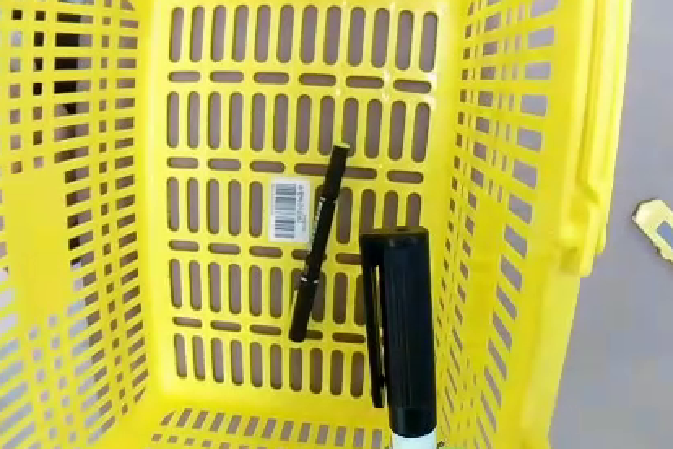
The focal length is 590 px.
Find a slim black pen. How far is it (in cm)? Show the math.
Location: (317, 244)
Edge pixels: (296, 340), (341, 145)
Apparent size = sqrt((341 - 296)^2 + (340 - 145)^2) = 200 px
Actual size: about 12.5 cm
Distance = focal length * actual size / apparent size = 590 * 12.5 / 200 = 36.9 cm
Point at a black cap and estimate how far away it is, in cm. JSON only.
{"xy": [410, 401], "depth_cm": 13.4}
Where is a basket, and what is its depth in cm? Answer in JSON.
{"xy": [43, 238], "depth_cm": 25.5}
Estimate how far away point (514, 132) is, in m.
0.209
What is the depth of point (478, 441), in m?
0.247
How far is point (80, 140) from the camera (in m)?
0.270
